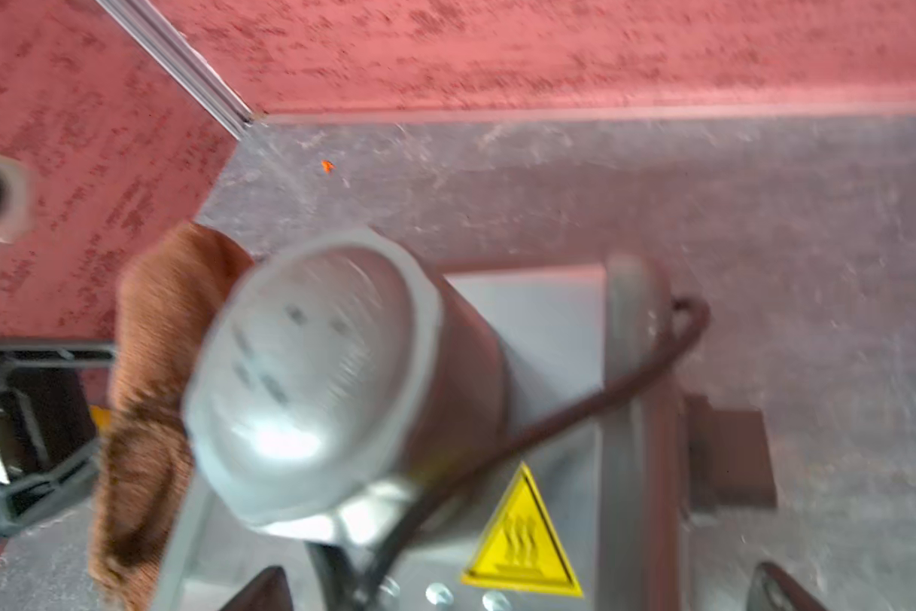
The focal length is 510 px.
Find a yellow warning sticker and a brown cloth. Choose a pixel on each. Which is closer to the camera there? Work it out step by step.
Yellow warning sticker: at (517, 560), depth ≈ 13.4 cm
Brown cloth: at (176, 284), depth ≈ 18.9 cm
Comparison: 13.4 < 18.9
Closer: yellow warning sticker
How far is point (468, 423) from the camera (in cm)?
13.3
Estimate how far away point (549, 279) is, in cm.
16.5
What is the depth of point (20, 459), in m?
0.179
